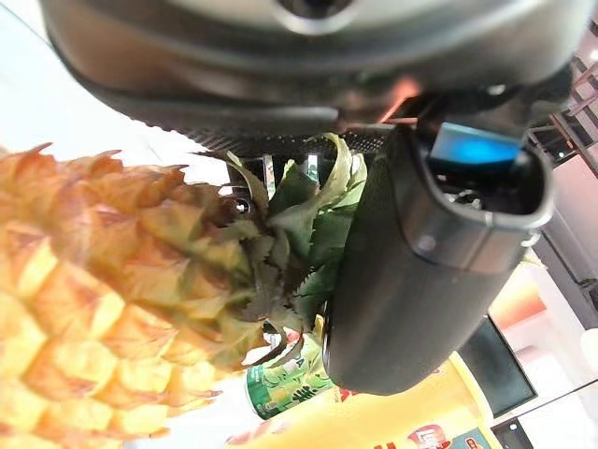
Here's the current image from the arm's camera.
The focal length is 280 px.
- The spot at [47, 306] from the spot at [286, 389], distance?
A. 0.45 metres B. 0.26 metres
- B
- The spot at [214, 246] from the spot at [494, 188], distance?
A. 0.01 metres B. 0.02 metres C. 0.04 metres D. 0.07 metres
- D
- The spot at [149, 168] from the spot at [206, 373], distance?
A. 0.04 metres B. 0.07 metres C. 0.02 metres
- B
